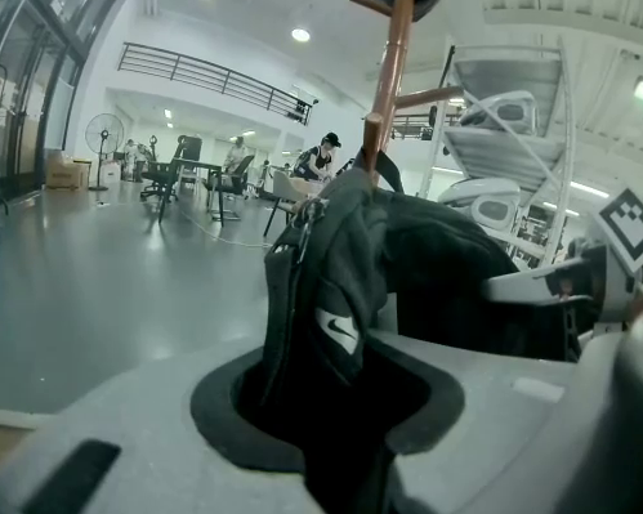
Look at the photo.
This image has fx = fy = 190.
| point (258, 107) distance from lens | 14.9 ft. |
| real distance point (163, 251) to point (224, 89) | 16.9 ft. |
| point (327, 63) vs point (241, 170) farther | Point (327, 63). |
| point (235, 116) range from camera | 14.1 ft. |
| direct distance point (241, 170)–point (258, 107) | 12.3 ft. |
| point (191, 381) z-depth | 0.2 ft. |
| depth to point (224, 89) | 12.4 ft. |
